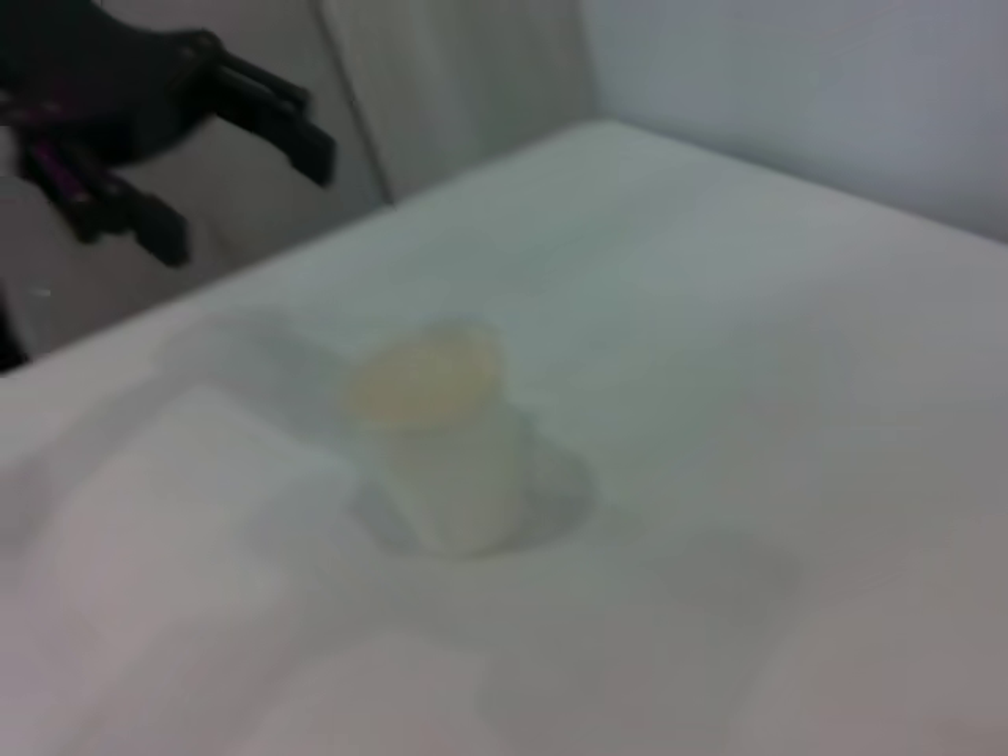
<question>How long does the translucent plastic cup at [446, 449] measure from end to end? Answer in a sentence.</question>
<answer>The estimated length of the translucent plastic cup at [446, 449] is 10.1 centimeters.</answer>
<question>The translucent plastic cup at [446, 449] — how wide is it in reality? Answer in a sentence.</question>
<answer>The true width of the translucent plastic cup at [446, 449] is 6.4 centimeters.</answer>
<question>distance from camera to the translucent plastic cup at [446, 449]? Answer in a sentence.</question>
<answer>Along the camera's viewing axis, the translucent plastic cup at [446, 449] is 37.8 centimeters out.</answer>
